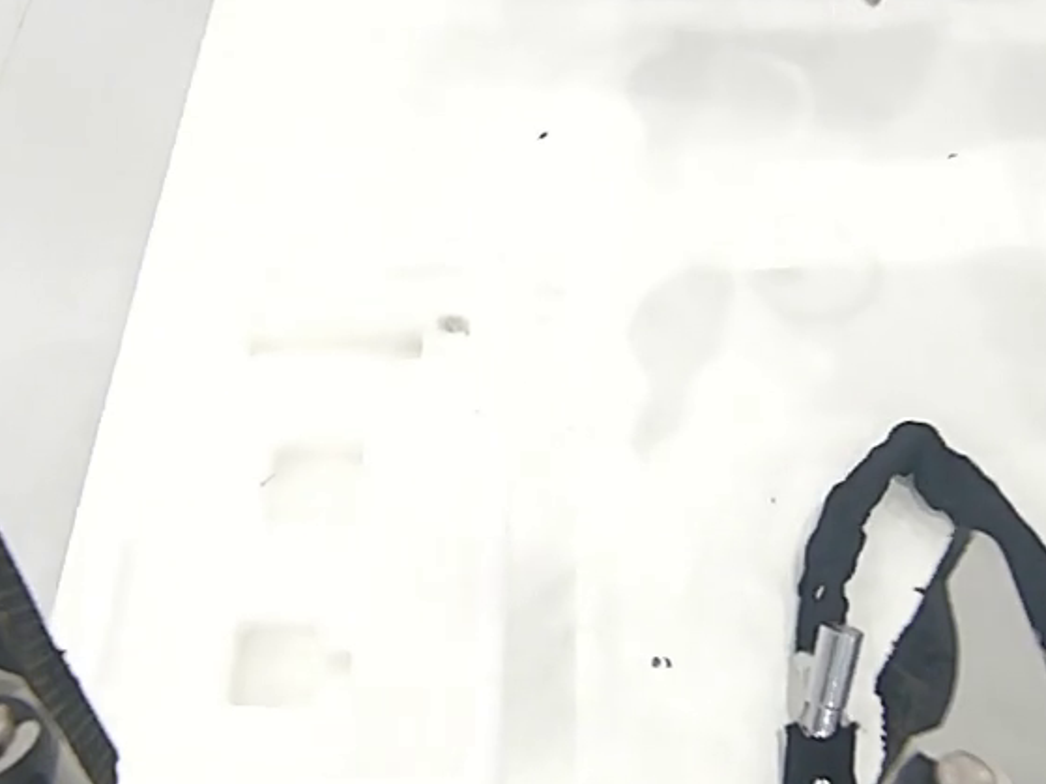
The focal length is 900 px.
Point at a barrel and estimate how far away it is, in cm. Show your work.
Location: (826, 687)
Edge pixels: (808, 734), (833, 625)
Size in pixels = sqrt((833 - 808)**2 + (734 - 625)**2) = 112 px
True size ~ 4.8 cm
Distance = focal length * true size / size in pixels = 900 * 4.8 / 112 = 38.6 cm
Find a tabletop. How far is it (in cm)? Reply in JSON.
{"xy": [835, 238], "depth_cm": 52.7}
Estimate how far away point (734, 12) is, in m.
0.610
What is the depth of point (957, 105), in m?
0.566
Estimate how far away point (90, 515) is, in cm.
42.7
